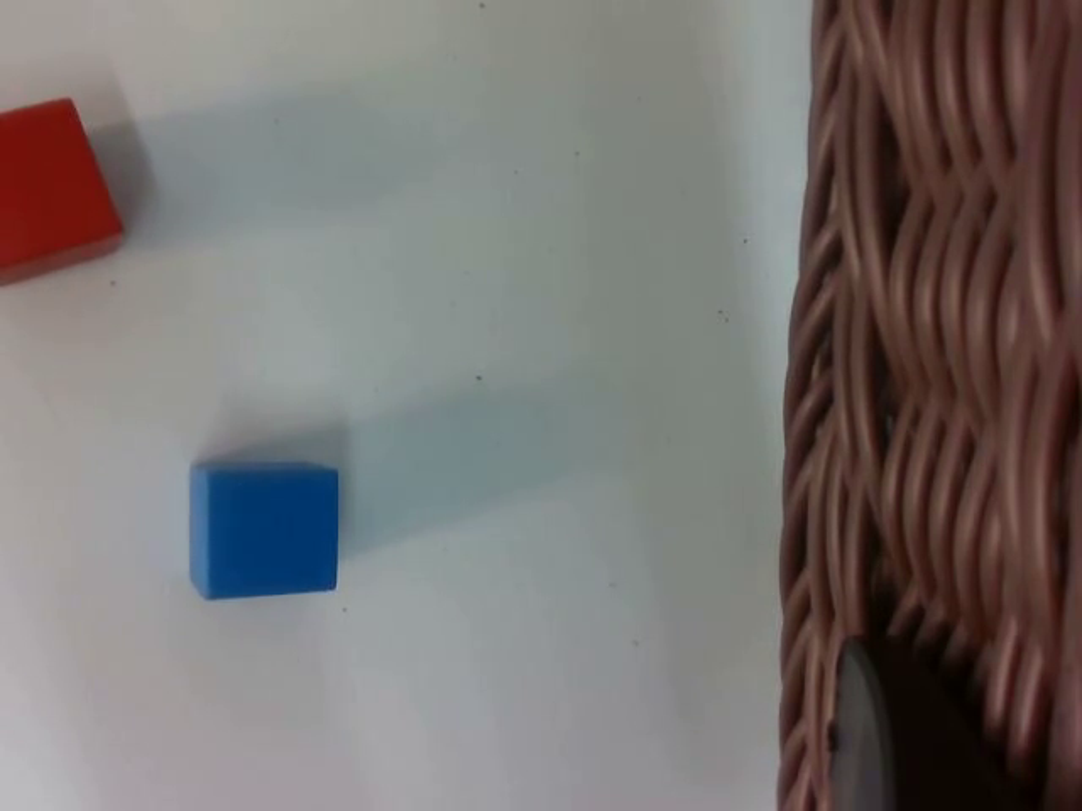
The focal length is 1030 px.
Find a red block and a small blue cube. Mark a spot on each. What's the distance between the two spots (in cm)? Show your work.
Red block: at (54, 188), depth ≈ 21.4 cm
Small blue cube: at (264, 533), depth ≈ 23.1 cm
Offset in the image plane ≈ 8.2 cm
Depth offset = 23.1 − 21.4 = 1.7 cm
Total distance = √(offset in the image plane² + depth offset²) = √(8.2² + 1.7²) = 8.4 cm
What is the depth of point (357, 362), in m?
0.270
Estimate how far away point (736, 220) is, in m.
0.321
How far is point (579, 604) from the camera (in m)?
0.297
